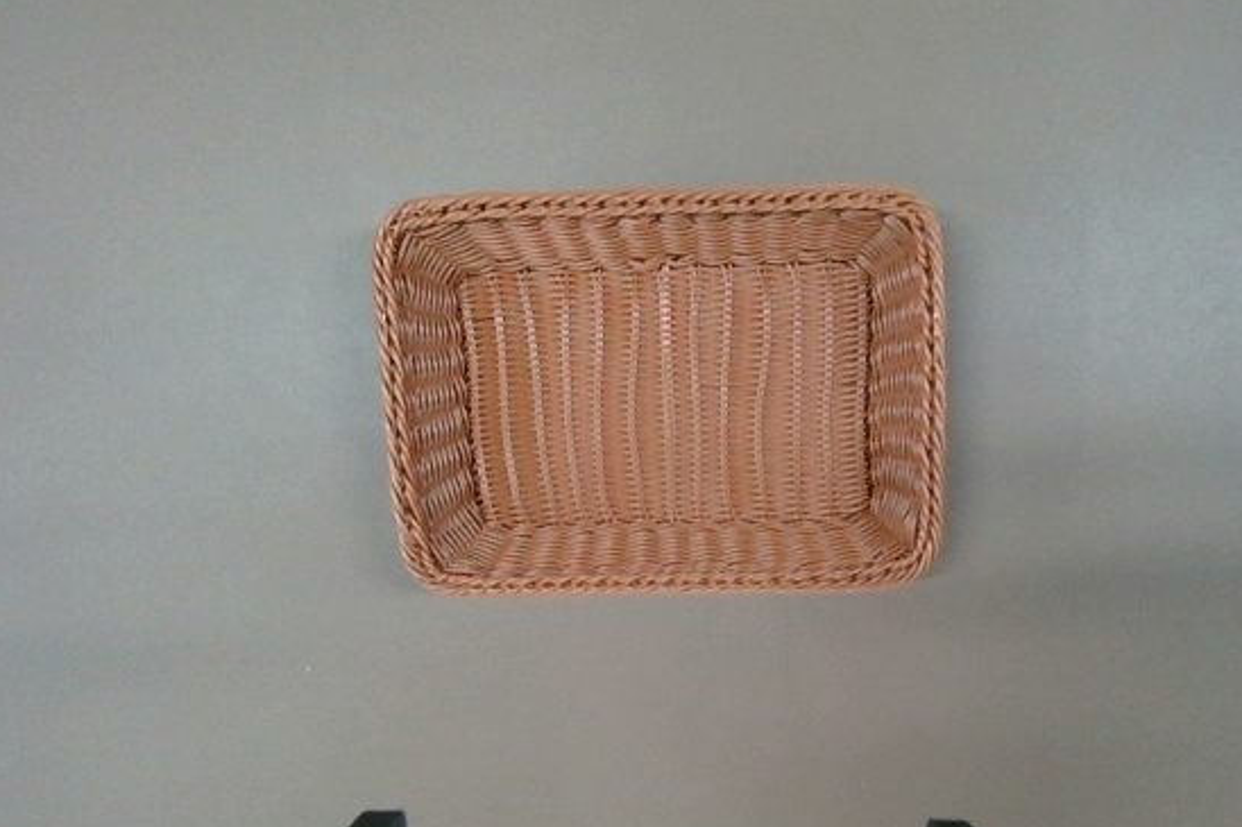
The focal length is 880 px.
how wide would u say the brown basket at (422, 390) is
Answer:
24.3 cm.
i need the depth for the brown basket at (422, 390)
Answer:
56.4 cm.
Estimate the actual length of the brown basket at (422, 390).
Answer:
34.8 cm.
